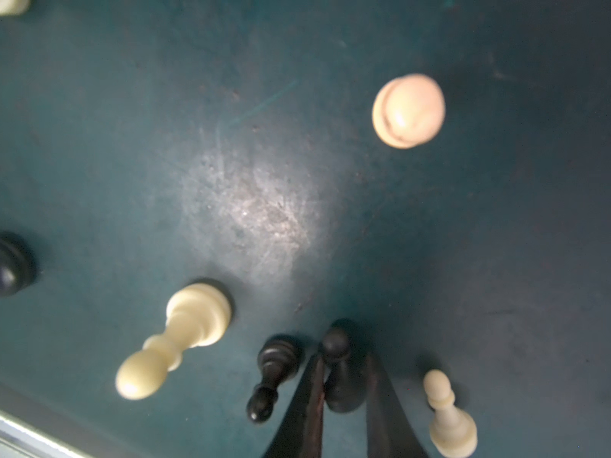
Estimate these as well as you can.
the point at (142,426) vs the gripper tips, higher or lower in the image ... lower
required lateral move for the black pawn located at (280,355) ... left
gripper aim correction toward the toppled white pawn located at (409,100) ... 13 mm right and 86 mm up
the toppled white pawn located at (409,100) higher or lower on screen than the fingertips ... higher
